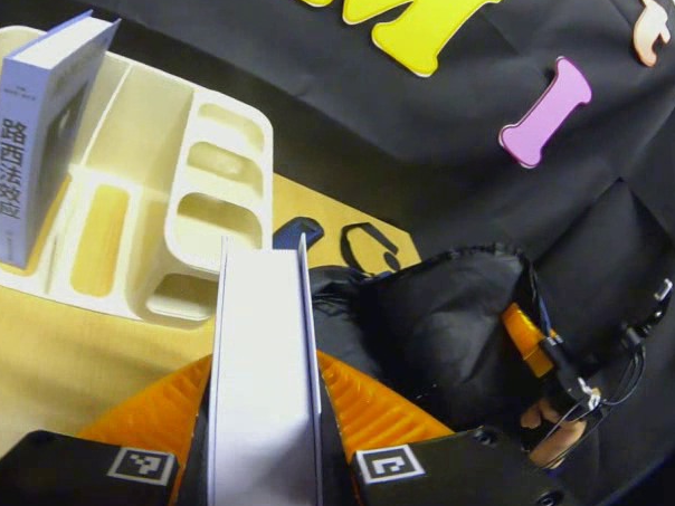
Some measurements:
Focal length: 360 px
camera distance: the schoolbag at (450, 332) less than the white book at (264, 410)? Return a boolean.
False

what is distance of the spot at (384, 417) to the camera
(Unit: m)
That's 0.099m.

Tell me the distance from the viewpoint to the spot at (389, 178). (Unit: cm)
About 71.9cm from the camera.

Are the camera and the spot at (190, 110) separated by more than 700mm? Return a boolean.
False

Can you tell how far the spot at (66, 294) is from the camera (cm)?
Maybe 26.7cm.

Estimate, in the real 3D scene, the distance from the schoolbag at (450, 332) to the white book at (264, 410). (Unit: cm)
The distance is about 37.4cm.

